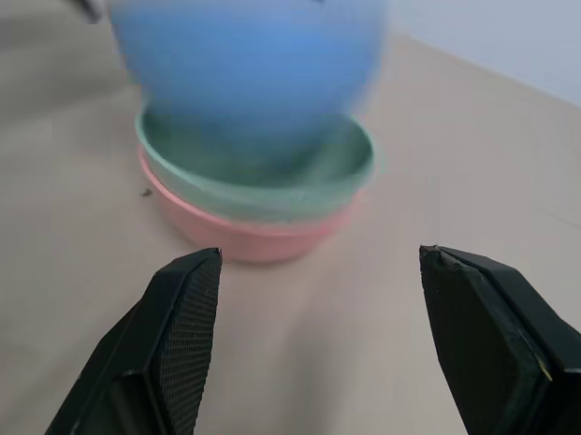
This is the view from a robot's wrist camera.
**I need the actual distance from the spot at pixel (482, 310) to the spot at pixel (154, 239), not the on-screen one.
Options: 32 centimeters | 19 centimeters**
19 centimeters

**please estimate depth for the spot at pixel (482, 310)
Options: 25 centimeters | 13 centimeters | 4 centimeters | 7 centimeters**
7 centimeters

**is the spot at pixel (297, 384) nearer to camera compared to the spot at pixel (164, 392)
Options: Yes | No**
No

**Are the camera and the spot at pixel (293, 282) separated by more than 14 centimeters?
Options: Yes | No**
Yes

